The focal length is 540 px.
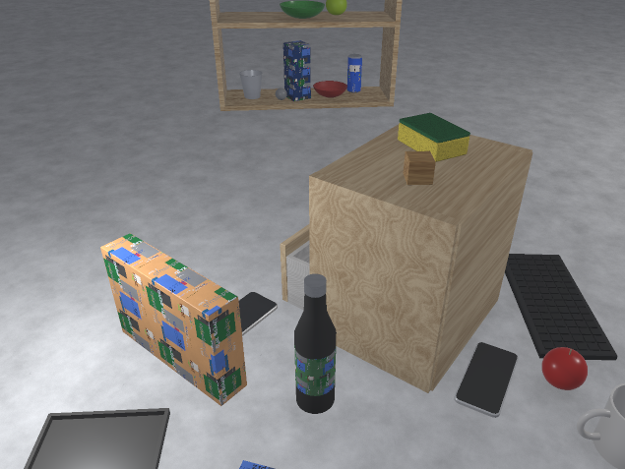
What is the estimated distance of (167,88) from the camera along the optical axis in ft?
7.003

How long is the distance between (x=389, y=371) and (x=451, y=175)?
33.3 centimetres

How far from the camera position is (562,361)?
2.686 feet

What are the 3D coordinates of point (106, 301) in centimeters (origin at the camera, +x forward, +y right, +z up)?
(104.2, -39.2, -12.8)

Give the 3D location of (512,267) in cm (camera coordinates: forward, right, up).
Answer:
(109.6, 41.3, -6.9)

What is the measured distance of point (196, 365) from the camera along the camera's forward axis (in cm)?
82.2

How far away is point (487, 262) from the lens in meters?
0.862

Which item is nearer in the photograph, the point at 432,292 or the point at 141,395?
the point at 432,292

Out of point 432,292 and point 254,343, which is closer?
point 432,292

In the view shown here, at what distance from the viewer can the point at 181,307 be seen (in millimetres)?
771

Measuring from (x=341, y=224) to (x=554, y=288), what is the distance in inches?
20.02

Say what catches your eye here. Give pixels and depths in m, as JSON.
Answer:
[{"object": "bottle", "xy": [315, 350], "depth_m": 0.742}, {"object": "block", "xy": [418, 168], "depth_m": 0.756}]

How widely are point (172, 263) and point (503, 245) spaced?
1.802 ft

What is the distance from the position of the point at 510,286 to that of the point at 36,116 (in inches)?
64.54

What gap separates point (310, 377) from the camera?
0.771 metres

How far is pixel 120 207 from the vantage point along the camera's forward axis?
1.345 meters

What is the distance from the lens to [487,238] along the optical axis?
81.2 centimetres
